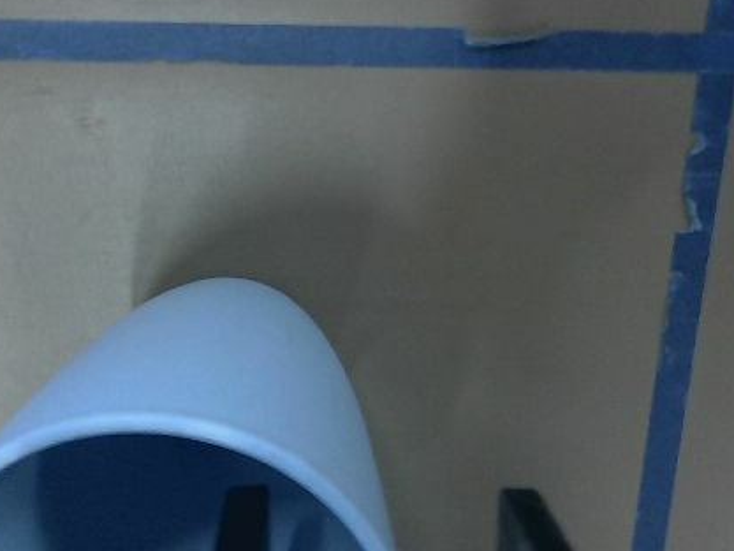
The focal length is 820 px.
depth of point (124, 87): 20.7 centimeters.
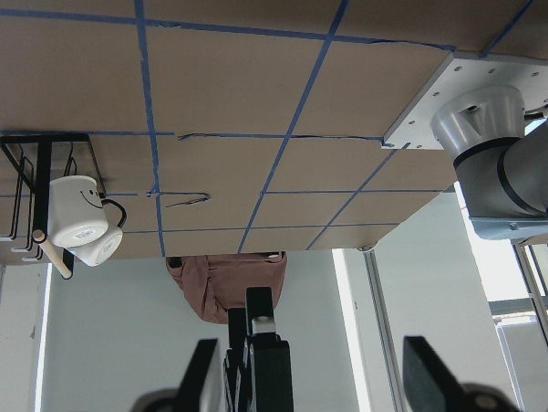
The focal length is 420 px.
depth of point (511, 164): 61.3 centimeters.
